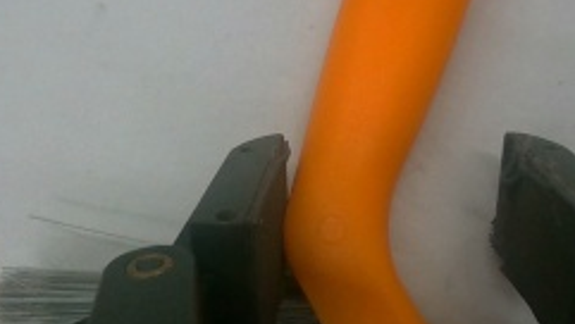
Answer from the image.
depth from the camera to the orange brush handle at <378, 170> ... 0.099 m
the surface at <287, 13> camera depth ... 0.121 m
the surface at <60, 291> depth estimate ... 0.109 m
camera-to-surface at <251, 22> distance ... 0.122 m
